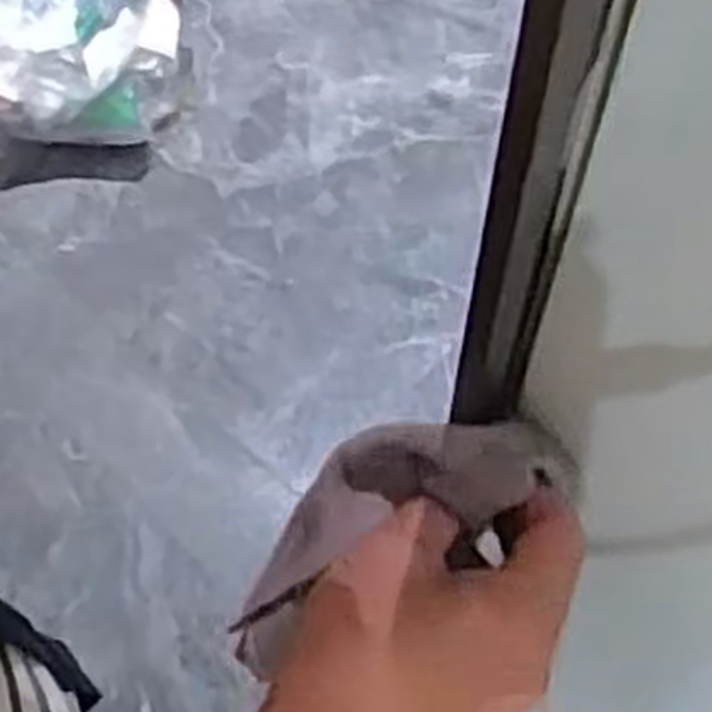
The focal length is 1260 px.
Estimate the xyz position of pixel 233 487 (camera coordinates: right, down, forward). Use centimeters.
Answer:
(-12.4, 13.2, 125.9)

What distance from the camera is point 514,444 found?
0.420 meters

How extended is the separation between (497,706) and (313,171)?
1.119 meters

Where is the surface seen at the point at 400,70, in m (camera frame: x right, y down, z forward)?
(0.052, -0.340, 1.498)

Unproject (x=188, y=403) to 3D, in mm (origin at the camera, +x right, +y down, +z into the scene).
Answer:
(-176, 50, 1317)

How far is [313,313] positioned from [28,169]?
1.275 ft

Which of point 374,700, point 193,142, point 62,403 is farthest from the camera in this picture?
point 193,142

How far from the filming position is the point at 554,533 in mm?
412

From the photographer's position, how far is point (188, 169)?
4.821 feet

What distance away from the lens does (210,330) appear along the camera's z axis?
1.364 m

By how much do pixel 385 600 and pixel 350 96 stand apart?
3.863 ft

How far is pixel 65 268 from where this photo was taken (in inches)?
56.13

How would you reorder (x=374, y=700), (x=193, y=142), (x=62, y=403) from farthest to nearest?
1. (x=193, y=142)
2. (x=62, y=403)
3. (x=374, y=700)

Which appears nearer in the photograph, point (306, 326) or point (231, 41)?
point (306, 326)

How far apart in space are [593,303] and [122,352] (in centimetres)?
104.2

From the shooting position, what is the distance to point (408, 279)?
137.4cm

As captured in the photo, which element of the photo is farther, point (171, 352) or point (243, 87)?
point (243, 87)

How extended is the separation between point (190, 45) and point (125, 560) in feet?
2.096

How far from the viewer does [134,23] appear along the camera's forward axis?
136.8 cm

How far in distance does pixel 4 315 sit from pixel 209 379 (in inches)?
9.60

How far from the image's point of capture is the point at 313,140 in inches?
58.11

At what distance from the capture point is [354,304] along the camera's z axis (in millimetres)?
1369

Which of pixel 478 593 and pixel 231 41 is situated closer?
pixel 478 593
